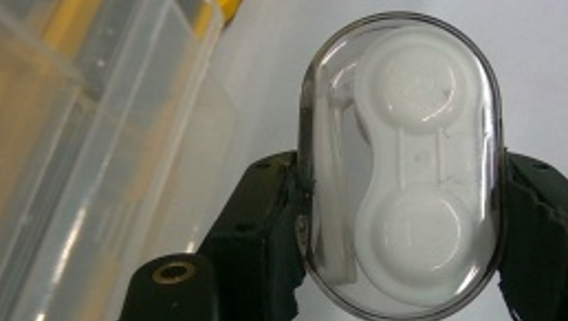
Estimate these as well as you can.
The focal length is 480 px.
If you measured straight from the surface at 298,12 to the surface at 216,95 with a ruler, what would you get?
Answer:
Around 0.081 m.
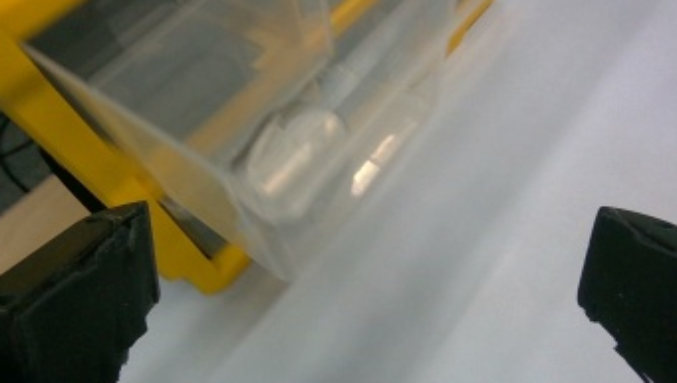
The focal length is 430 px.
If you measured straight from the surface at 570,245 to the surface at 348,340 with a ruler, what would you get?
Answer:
Around 0.161 m.
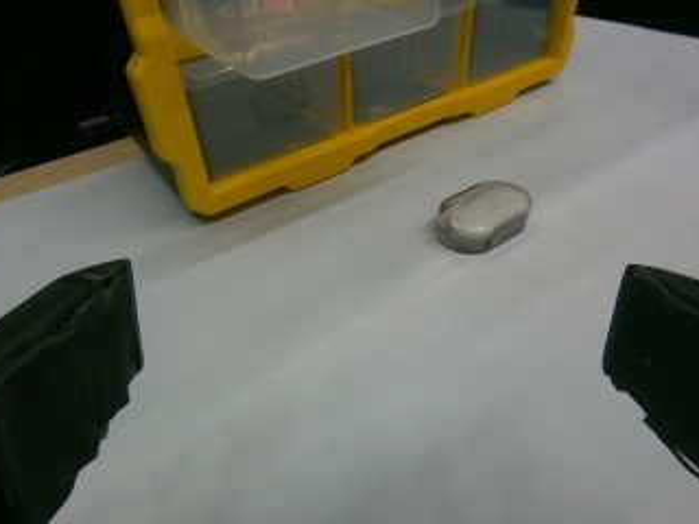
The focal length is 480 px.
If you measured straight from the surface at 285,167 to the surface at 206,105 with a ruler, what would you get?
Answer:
Around 0.071 m.
